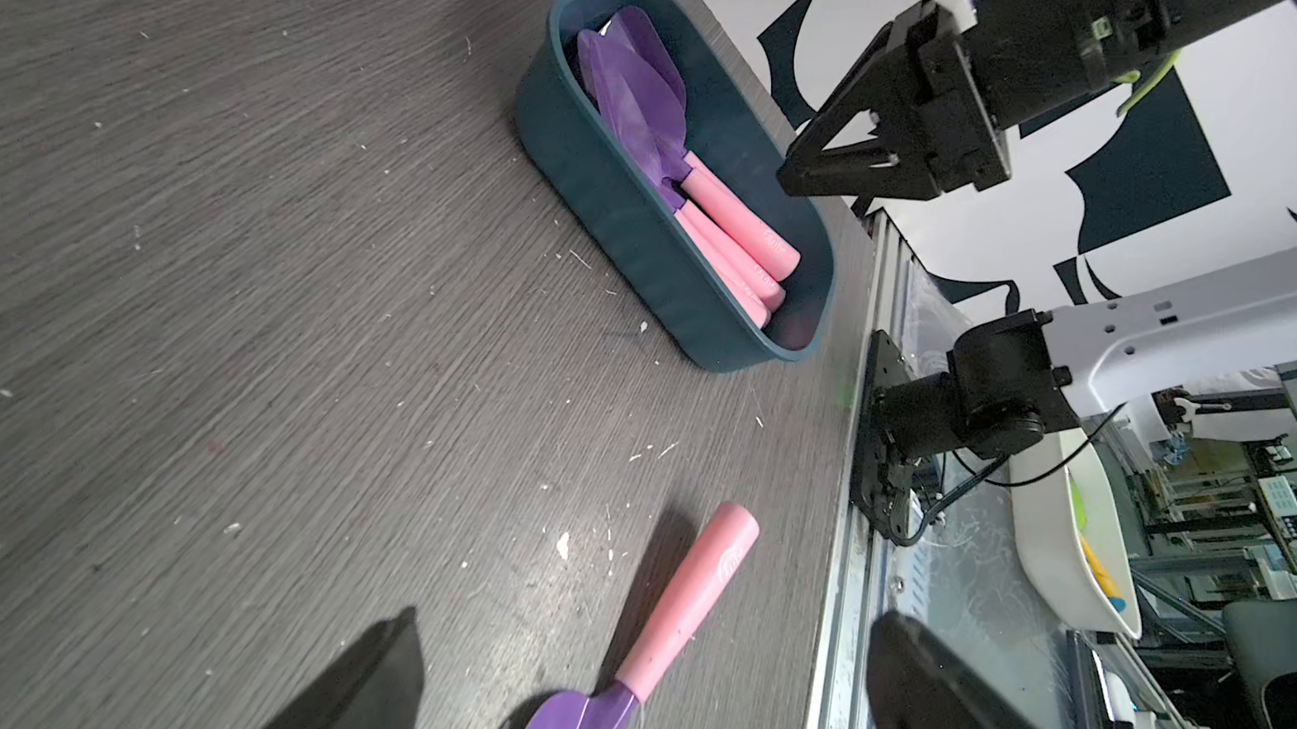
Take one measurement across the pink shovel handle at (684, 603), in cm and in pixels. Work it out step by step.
True size ~ 9.9 cm
Opposite edges: (629, 689), (746, 509)
Size in the image = sqrt((746 - 629)**2 + (689 - 509)**2) = 215 px
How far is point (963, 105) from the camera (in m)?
0.22
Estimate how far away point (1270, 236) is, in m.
0.56
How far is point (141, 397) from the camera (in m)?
0.18
